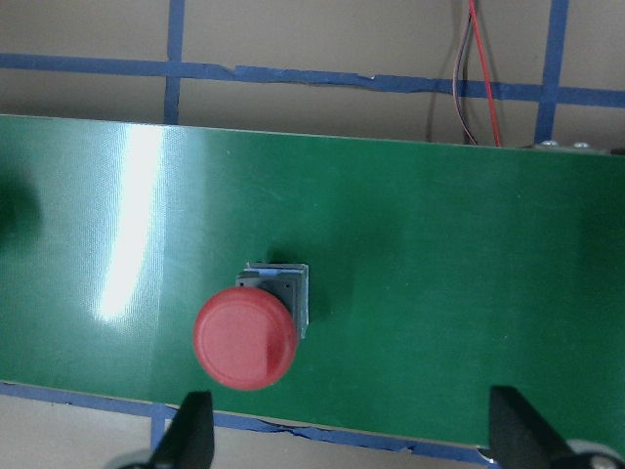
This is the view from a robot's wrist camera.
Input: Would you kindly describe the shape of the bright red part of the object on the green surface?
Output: The red part is round, like a disc.
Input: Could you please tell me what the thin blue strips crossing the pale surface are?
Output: Strips of blue tape
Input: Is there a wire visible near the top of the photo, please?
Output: Yes, there is.
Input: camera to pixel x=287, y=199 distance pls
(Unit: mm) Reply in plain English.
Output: Depth: 227 mm.
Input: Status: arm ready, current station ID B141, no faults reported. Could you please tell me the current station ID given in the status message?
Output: B141
